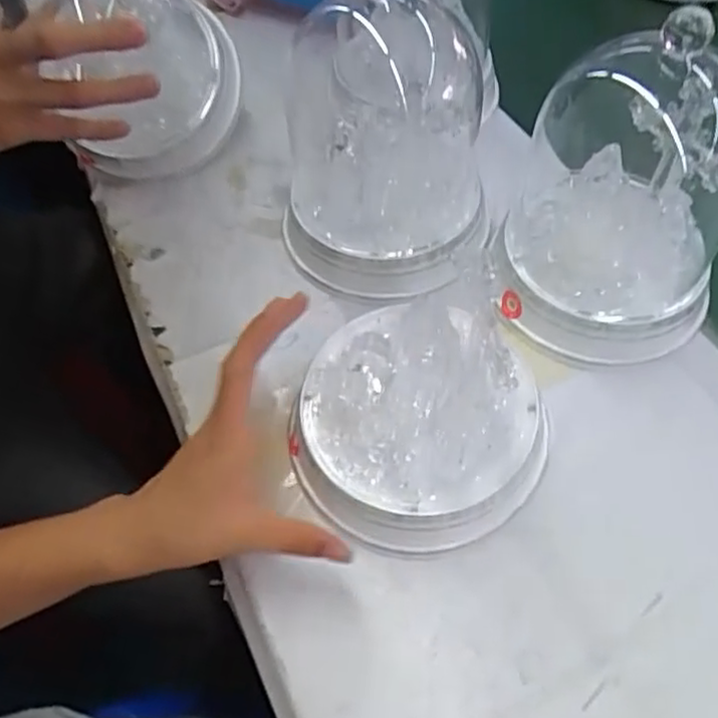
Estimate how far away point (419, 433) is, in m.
0.391
